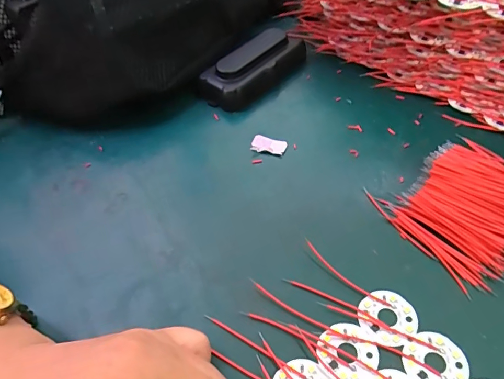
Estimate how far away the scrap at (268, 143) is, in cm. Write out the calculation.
Opposite edges: (251, 142), (285, 150)
Real span ≈ 2.7 cm
Span in pixels = √((285 - 251)² + (150 - 142)²) = 35 px
Focal length ≈ 410 px
Depth = focal length · real span / span in pixels = 410 · 2.7 / 35 = 31.6 cm
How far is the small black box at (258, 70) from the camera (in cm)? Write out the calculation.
Opposite edges: (209, 103), (299, 38)
Real span ≈ 10.0 cm
Span in pixels = √((299 - 209)² + (103 - 38)²) = 111 px
Depth = focal length · real span / span in pixels = 410 · 10.0 / 111 = 36.9 cm
